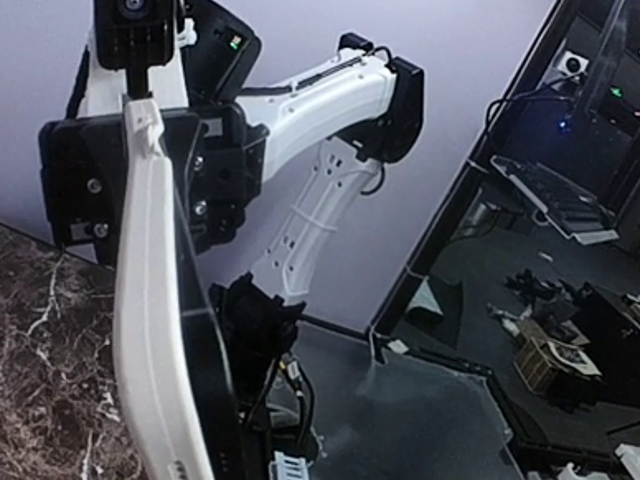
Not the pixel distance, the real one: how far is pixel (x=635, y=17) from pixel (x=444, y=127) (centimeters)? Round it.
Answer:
36 centimeters
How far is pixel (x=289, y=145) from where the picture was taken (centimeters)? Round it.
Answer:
45 centimeters
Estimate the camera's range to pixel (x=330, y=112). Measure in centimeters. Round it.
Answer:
48 centimeters
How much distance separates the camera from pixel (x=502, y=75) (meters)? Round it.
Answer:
0.81 meters
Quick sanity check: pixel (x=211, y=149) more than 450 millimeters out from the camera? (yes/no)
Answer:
No
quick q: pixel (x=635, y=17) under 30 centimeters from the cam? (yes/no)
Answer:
No
